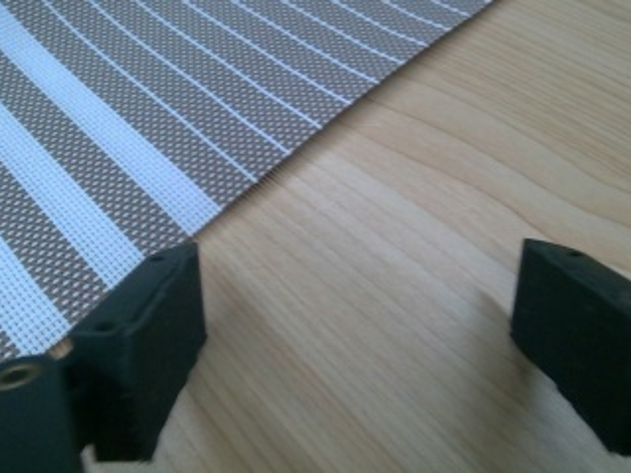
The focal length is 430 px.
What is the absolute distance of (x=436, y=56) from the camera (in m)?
0.16

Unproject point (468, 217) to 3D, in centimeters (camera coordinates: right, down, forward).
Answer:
(4.5, -0.5, 12.4)

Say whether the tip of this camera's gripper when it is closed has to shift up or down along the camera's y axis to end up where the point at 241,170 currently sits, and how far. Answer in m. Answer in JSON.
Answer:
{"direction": "up", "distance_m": 0.027}

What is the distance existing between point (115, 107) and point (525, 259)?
0.14 meters

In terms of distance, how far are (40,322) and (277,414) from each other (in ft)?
0.21

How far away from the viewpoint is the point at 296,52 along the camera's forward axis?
6.28 inches

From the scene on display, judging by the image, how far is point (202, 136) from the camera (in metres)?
0.14

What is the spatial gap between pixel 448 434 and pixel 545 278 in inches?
1.68

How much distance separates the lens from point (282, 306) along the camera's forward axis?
4.40 inches

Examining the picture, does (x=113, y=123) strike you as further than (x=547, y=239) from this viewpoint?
Yes

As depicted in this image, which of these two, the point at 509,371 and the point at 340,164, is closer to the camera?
the point at 509,371

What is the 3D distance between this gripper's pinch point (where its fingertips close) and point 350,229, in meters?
0.01

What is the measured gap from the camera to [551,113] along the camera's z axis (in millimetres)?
144

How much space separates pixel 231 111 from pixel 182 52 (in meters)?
0.04

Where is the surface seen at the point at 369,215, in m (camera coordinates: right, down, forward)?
(0.016, -0.006, 0.125)

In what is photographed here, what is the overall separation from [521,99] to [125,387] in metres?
0.15

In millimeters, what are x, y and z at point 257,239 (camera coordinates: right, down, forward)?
(-16, 1, 121)

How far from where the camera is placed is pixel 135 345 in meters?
0.06

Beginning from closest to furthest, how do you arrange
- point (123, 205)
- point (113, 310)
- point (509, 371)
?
point (113, 310) < point (509, 371) < point (123, 205)

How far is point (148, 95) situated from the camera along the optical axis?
0.15 m

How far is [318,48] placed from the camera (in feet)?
0.53

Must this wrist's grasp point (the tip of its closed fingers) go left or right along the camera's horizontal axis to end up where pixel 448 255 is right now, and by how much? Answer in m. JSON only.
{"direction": "right", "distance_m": 0.027}

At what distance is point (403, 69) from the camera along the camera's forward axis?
0.16 meters

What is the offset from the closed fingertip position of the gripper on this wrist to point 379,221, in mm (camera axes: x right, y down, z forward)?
(8, -11, 12)

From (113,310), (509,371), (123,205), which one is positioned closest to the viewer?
(113,310)

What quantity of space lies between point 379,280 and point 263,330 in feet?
0.11
